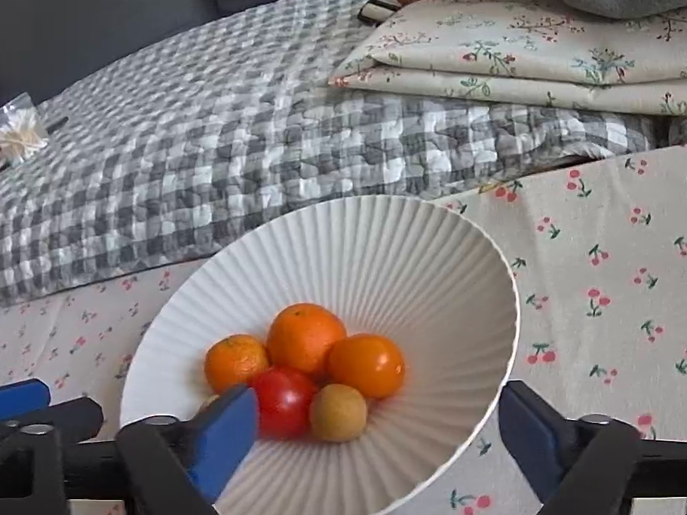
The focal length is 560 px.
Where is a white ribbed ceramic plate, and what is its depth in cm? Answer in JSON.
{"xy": [400, 269], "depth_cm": 30.9}
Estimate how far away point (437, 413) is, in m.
0.233
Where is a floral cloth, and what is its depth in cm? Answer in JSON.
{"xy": [501, 41], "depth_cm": 38.1}
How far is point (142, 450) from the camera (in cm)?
8.1
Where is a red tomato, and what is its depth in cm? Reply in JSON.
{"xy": [283, 391], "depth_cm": 25.8}
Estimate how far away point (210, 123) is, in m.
0.464
